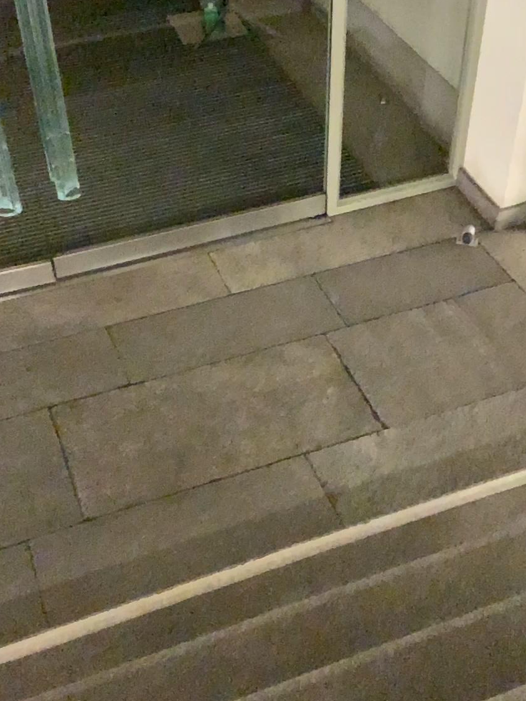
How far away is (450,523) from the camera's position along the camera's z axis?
301 centimetres

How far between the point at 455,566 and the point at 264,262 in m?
1.88

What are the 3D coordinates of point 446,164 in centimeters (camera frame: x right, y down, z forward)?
(89, -90, 476)

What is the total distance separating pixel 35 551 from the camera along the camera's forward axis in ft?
10.4

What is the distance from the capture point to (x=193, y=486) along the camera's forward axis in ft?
11.0

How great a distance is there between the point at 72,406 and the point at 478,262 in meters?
1.82

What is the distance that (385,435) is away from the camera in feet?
11.4

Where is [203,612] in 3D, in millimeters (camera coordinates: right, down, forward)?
(-166, 729, 2766)

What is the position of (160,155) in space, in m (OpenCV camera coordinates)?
(-0.51, -0.97, 4.93)

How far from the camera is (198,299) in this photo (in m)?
4.07

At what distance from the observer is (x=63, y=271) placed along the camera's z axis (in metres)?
4.19

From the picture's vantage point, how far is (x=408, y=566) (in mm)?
2798

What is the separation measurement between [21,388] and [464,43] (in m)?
2.43

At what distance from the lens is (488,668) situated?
7.42 ft

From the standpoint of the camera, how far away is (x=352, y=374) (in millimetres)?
3724

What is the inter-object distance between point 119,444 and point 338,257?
1349 mm
